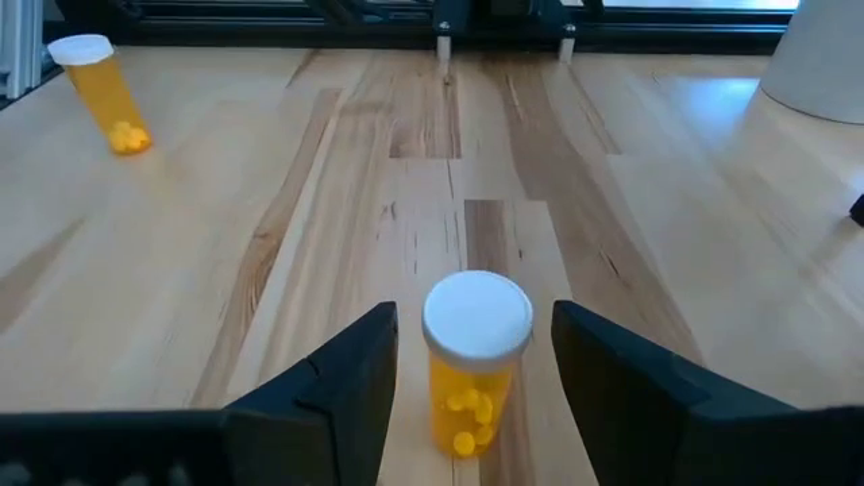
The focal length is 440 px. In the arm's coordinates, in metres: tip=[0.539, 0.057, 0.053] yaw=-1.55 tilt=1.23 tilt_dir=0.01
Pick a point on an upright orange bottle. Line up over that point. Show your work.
Upright orange bottle: pixel (473, 361)
Spot straight below the gripper: (483, 318)
Gap right in the picture ≈ -0.003 m
Gap up in the picture ≈ -0.015 m
Picture right, in the arm's axes = (cos(yaw), sin(yaw)) = (cos(-1.55), sin(-1.55)) = (0.021, -1.000)
Picture up, in the arm's axes = (-sin(yaw), cos(yaw)) = (1.000, 0.021)
Move = gap right × picture right + gap up × picture up = -0.003 × (0.021, -1.000) + (-0.015) × (1.000, 0.021) = (-0.015, 0.003) m
Goal = tip + move = (0.539, 0.057) + (-0.015, 0.003) = (0.524, 0.060) m
Length of the move = √((-0.015)² + 0.003²) = 0.015 m
Lined up already (within 0.02 m)? 0.015 < 0.02, so yes
